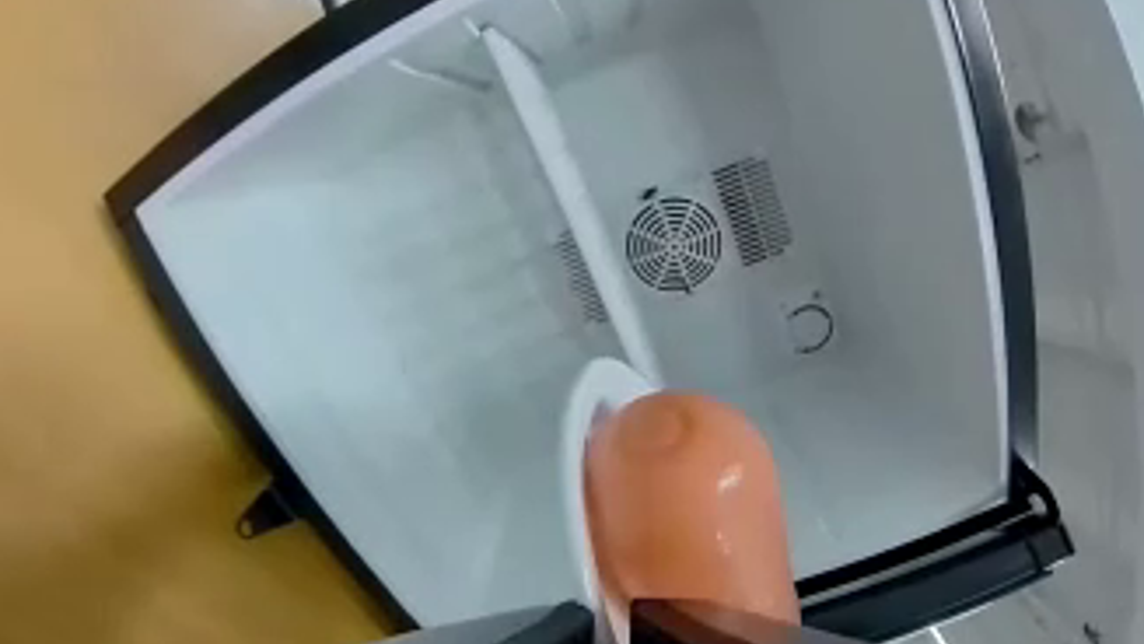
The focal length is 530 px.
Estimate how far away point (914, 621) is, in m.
0.282
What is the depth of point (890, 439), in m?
0.377
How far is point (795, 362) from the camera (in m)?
0.486
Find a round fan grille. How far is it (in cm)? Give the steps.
Position in the image: (669, 236)
Edge pixels: (640, 210), (704, 274)
Apparent span = √((704 − 640)² + (274 − 210)²) = 91 px
Real span ≈ 7.7 cm
Distance from the camera = focal length × real span / apparent span = 530 × 7.7 / 91 = 44.8 cm
